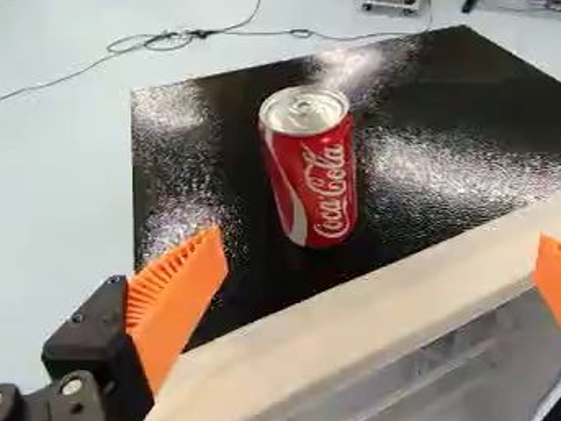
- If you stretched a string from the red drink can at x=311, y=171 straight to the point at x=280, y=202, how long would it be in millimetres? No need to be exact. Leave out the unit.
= 47
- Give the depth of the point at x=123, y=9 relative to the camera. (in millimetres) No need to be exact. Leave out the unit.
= 3120
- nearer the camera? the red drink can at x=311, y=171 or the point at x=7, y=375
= red drink can at x=311, y=171
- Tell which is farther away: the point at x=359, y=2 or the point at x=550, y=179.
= point at x=359, y=2
